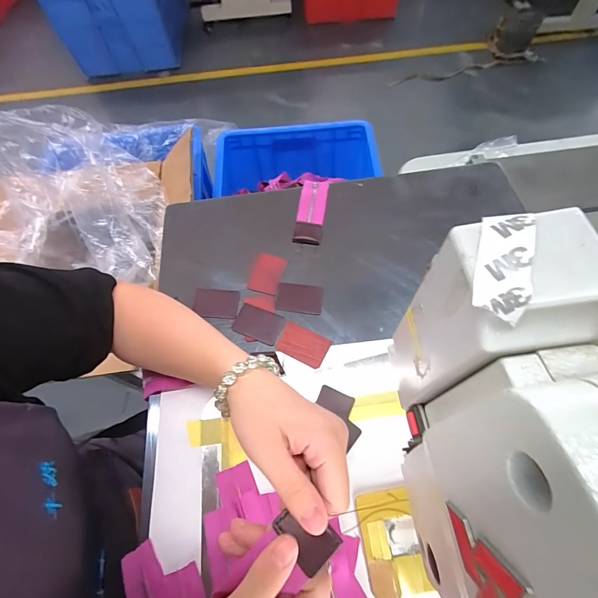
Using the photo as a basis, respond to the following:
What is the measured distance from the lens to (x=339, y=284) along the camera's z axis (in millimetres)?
395

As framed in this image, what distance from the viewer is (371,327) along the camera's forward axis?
36.3 centimetres

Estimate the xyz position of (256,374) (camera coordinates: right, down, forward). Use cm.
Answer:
(-3.2, 5.6, 25.3)

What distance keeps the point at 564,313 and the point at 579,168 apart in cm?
55.9

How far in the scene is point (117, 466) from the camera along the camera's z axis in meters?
0.41

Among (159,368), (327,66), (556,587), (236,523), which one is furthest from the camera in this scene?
(327,66)

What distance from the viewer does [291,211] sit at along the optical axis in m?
0.43

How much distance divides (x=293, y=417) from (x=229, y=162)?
81.1 cm

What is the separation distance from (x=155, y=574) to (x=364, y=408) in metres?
0.22

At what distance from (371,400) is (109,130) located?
2.950 ft

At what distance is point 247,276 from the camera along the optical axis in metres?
0.40

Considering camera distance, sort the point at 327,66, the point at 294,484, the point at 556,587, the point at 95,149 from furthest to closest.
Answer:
the point at 327,66 → the point at 95,149 → the point at 294,484 → the point at 556,587

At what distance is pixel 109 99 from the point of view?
6.620 ft

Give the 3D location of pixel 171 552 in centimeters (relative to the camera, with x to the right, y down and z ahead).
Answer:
(-10.7, 21.3, 28.3)

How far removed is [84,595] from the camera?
273mm

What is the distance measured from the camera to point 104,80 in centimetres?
210.3

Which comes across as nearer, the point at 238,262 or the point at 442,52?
the point at 238,262

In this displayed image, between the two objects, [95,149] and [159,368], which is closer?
[159,368]

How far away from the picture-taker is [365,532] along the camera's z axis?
0.904ft

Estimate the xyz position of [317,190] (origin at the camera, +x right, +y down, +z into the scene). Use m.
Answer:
(0.024, -0.147, 0.455)

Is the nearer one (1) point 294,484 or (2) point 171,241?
(1) point 294,484

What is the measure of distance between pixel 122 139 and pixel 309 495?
0.89 meters

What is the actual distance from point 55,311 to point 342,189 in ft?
1.18
